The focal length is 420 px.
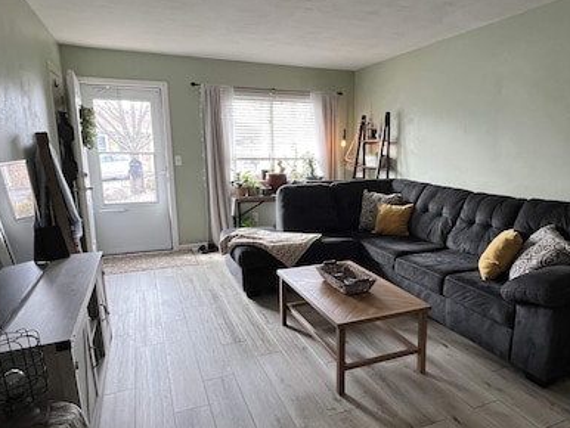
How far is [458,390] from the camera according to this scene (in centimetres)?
217

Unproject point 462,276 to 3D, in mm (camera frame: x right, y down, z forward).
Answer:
(1247, 439, 2759)

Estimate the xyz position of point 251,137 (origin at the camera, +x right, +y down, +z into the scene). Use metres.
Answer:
(-0.41, -1.01, 5.76)

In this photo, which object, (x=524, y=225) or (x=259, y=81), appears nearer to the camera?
(x=524, y=225)

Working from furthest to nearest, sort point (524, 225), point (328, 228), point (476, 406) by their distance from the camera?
point (328, 228)
point (524, 225)
point (476, 406)

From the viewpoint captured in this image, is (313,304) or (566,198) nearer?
(313,304)

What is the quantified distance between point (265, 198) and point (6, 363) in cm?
386

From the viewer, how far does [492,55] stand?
11.7 ft

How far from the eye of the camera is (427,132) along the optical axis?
14.9 ft

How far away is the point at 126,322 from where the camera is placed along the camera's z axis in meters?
3.34

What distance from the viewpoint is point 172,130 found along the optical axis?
5.39 meters

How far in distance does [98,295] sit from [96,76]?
3267 mm

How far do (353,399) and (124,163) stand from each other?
4261 millimetres

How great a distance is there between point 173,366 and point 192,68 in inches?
152

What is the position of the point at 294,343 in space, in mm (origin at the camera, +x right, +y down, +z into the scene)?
(81, 892, 2856)

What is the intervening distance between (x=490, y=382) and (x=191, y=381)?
67.7 inches

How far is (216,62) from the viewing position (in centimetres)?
544

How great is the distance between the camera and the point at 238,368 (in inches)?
101

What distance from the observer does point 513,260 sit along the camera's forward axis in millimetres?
2638

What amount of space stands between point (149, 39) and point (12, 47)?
1.79 m

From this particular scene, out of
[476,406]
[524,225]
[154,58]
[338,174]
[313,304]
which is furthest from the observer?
[338,174]

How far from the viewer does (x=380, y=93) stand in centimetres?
542

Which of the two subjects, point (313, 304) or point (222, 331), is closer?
point (313, 304)
